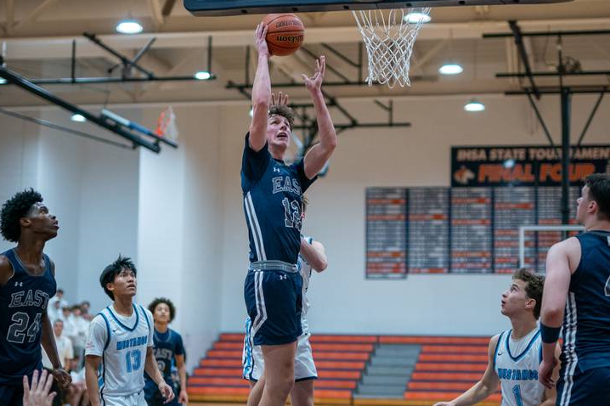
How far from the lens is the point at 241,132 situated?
20.9 metres

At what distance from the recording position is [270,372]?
4.56m

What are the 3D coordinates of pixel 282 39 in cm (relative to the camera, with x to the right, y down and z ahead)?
(-13, -94, 505)

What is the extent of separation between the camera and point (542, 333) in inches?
161

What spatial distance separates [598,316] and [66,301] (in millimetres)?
16870

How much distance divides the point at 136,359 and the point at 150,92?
11432mm

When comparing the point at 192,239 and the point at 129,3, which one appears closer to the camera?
the point at 129,3

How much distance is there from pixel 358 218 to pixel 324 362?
3.52m

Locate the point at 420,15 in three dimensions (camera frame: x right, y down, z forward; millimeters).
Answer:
(956, -1556, 7351)

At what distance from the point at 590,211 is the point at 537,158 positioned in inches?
618

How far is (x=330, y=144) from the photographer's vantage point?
15.9ft

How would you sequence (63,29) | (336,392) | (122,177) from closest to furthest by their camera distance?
(63,29)
(336,392)
(122,177)

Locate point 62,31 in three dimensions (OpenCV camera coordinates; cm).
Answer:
(-356, -251, 1292)

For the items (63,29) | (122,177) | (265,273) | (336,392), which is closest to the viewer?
(265,273)

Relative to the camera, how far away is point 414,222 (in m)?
19.9

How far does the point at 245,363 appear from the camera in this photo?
6152 millimetres

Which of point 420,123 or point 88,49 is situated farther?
point 420,123

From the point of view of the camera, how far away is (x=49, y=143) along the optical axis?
1953cm

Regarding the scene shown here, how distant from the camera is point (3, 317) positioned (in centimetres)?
538

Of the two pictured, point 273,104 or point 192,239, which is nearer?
point 273,104

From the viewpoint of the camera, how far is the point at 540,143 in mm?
19560

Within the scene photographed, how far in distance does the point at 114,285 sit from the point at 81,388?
8.95 meters

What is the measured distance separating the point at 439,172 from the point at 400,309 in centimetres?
321
